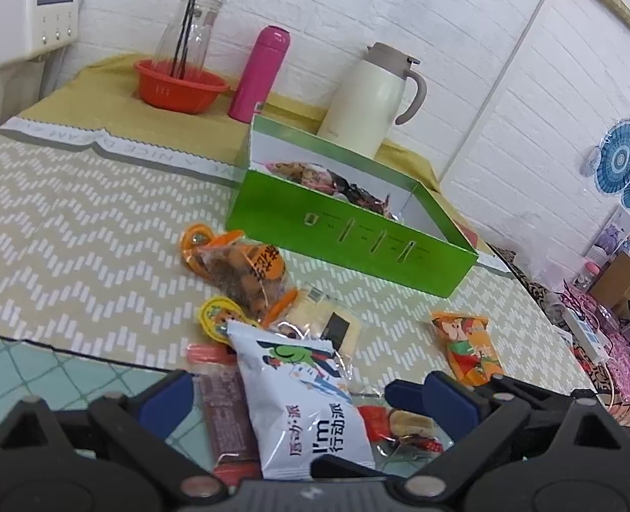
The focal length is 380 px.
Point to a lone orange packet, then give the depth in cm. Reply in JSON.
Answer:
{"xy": [468, 346], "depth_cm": 33.4}

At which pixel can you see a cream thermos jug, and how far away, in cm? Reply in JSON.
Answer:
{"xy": [375, 99], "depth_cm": 69.7}

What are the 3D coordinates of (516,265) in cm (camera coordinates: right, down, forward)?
(57.9, 2.1, 99.6)

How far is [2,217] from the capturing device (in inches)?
9.13

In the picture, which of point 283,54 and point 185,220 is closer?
point 185,220

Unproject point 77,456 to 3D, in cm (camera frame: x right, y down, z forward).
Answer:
(-4.7, 3.9, 5.7)

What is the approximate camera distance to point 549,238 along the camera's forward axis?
46.50 inches

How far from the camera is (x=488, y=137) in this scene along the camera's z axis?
2.999 feet

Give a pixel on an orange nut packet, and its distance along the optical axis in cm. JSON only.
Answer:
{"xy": [243, 270], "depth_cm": 26.7}

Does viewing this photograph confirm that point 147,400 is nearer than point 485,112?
Yes

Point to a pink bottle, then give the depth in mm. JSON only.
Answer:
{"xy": [260, 73], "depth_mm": 652}

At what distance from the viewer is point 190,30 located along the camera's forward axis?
0.539 metres

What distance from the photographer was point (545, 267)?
1013 millimetres

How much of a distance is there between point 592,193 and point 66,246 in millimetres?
1478

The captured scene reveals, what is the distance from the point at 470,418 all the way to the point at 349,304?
9.79 inches

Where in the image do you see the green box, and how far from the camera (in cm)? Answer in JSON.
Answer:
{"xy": [354, 233], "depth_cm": 37.4}

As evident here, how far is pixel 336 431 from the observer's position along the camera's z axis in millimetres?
196

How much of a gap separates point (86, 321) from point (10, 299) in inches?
2.25

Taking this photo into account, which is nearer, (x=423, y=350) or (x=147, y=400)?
(x=147, y=400)

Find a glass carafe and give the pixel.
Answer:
[171,50]

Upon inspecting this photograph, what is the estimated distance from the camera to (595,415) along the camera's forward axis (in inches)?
2.65

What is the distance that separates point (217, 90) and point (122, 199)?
0.347 metres

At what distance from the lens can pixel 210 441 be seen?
0.603 feet
